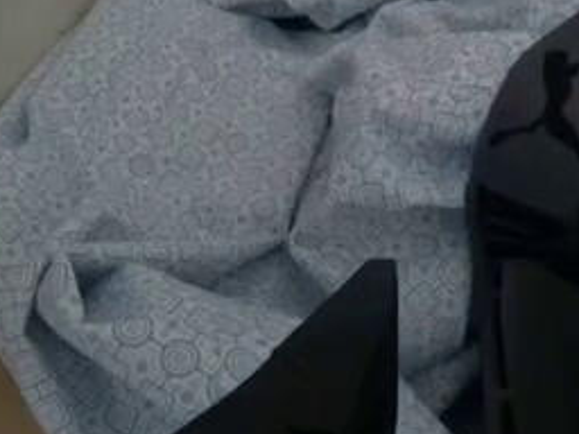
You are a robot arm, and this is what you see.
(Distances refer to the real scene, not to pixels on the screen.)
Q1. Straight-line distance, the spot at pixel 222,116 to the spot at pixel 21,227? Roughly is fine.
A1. ~3 inches

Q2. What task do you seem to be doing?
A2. I seem to be handling a crumpled piece of patterned cloth, perhaps to pick it up or fold it.

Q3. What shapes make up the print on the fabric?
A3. Circles and angular geometric outlines

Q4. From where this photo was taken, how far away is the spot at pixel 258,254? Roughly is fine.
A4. Maybe 8 inches.

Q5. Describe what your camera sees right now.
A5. A crumpled, patterned cloth fills most of the view, with several folds and creases running through it. Dark parts that look like a gripper reach in from the bottom and right side. A bit of a plain, tan-brown surface shows at the left edge.

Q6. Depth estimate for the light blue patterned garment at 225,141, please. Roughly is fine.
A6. It's roughly 9 inches from the lens.

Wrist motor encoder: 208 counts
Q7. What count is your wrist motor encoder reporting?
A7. My wrist motor encoder is reporting 208 counts.

